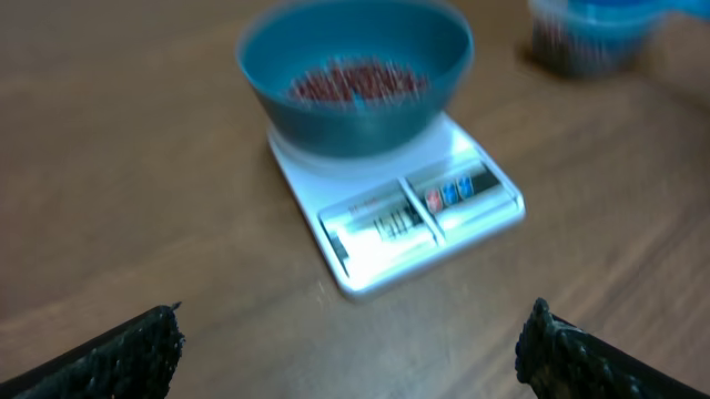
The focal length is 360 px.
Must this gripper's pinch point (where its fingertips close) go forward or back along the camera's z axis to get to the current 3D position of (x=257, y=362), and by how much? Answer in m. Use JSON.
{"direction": "forward", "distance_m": 0.114}

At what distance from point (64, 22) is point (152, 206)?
418 mm

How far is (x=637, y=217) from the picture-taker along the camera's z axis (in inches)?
10.27

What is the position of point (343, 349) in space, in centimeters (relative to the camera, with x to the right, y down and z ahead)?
(-0.8, 8.8, 21.2)

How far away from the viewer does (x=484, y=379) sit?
0.20 meters

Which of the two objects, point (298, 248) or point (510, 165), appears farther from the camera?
point (510, 165)

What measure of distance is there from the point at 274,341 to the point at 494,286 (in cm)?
14.3

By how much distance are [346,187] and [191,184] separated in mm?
135

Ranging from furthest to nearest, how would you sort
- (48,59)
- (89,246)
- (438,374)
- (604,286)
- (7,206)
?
(48,59), (7,206), (89,246), (604,286), (438,374)

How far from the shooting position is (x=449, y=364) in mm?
205

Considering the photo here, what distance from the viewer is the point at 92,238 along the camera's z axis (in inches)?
10.63

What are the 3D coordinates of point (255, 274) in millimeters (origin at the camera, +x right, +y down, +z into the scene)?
(-69, 50, 245)

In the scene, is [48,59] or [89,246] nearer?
[89,246]

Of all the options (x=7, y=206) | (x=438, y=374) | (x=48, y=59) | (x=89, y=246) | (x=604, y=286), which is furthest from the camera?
(x=48, y=59)

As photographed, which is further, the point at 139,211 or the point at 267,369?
the point at 139,211

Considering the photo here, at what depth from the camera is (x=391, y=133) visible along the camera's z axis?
25.2 cm

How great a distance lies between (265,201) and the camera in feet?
0.94

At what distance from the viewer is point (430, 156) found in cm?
28.0

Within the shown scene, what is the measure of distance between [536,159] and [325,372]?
23.6cm

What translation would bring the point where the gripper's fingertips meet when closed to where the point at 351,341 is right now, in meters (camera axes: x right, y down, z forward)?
(-0.002, 0.050, 0.119)

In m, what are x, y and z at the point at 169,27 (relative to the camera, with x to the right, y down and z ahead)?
(-0.254, -0.236, 0.484)

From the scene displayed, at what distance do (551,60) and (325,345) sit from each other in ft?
1.24

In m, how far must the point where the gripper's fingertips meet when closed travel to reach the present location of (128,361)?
0.05

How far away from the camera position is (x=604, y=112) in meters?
0.34

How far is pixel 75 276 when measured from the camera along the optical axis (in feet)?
0.82

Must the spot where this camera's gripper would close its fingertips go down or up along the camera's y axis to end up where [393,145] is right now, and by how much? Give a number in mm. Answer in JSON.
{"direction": "up", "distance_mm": 75}

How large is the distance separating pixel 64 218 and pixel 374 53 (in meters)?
0.30
